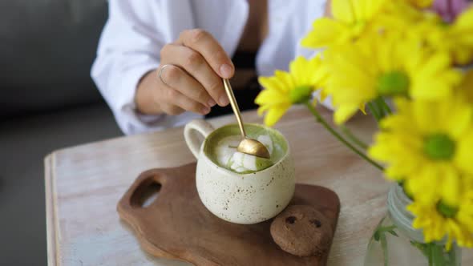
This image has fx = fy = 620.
**Compute the depth of the matcha latte in camera coordinates. (Unit: cm)**
57.0

**Let me know the depth of the surface at [99, 155]. (Unit: cm)**
76.5

**Tell me how much more distant the speckled ceramic cup near [237, 186] is than the yellow chrysanthemum flower near [385, 74]. (Unit: cm)**
19.3

**Distance from camera: which is greater, the round cookie near [302, 231] or the surface at [88, 155]?**
surface at [88, 155]

